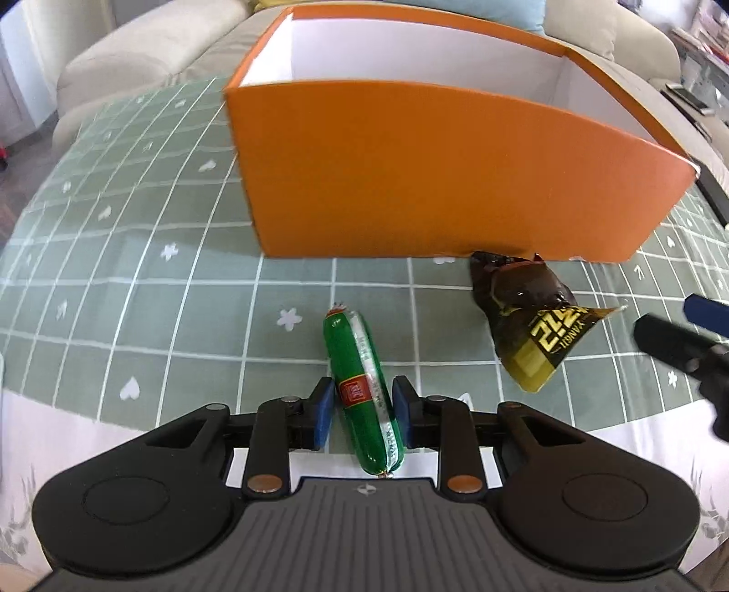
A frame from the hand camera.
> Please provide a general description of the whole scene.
A black gripper is positioned over a table covered with a green and white patterned cloth, with a slender green wrapped item between its fingers. A dark brown packet lies to the right, in front of a large open orange box with a white interior. Beige upholstered seating is visible in the background.
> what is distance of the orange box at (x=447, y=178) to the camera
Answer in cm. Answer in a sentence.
The depth at the orange box at (x=447, y=178) is 15.8 centimetres.
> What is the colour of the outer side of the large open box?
The outer side of the box is orange.
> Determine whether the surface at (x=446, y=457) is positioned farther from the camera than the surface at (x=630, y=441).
no
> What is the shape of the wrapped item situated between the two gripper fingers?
It is long and narrow, resembling a slender stick.
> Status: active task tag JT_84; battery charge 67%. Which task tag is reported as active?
JT_84
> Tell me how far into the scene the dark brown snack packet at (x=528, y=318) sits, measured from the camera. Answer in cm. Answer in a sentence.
The range from the camera to the dark brown snack packet at (x=528, y=318) is 16.6 centimetres.
